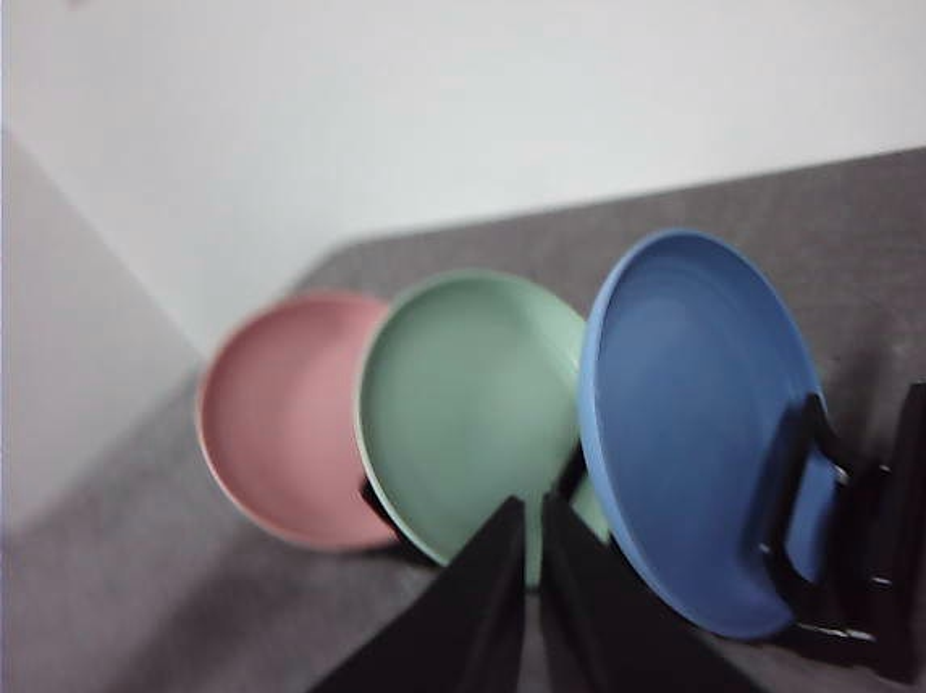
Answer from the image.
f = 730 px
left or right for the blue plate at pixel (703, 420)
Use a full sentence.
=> The blue plate at pixel (703, 420) lies to the gripper's right.
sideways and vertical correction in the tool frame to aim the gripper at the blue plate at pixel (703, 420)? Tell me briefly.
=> It's 9.1 cm to the right and 10.4 cm down.
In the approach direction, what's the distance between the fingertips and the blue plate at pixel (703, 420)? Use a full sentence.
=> Moving straight along its axis, the tool tip reaches the level of the blue plate at pixel (703, 420) after 23.8 cm.
